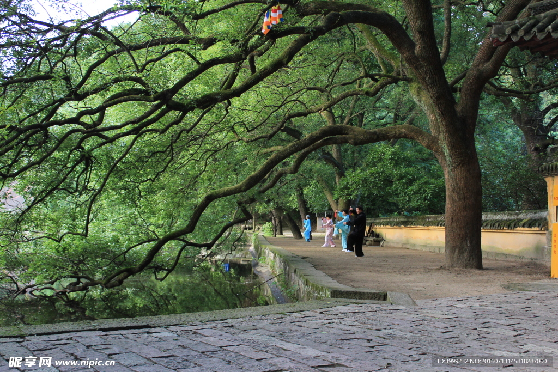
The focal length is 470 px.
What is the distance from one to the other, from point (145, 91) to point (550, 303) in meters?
7.09

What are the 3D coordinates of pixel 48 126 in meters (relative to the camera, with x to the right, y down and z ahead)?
(-3.69, -0.96, 7.54)

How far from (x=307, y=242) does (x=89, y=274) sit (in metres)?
17.2

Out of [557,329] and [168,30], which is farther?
[168,30]

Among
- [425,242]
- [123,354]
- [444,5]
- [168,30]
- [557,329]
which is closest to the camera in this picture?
[123,354]

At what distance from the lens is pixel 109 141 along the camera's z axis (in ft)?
27.4

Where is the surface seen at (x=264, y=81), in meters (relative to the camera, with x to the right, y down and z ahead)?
(-0.49, -3.53, 15.92)

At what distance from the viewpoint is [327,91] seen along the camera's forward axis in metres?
13.1

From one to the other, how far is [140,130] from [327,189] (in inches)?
637

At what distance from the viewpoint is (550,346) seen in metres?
4.27

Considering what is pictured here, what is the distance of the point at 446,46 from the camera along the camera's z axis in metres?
12.2

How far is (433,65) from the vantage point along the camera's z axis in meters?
11.0

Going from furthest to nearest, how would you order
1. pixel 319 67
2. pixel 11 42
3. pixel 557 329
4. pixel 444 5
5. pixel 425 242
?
pixel 425 242, pixel 319 67, pixel 444 5, pixel 11 42, pixel 557 329

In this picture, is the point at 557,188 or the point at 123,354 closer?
the point at 123,354

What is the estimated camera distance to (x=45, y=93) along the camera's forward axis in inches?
344

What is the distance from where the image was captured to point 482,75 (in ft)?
36.8

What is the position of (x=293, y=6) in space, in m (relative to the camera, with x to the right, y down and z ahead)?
(0.29, -3.49, 9.16)

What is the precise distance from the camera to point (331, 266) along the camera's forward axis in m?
12.8

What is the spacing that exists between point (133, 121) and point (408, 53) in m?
6.53

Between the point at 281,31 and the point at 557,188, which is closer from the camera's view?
the point at 281,31

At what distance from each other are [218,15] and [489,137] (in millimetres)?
20256

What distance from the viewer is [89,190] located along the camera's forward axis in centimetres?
994

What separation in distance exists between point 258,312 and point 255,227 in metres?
39.6
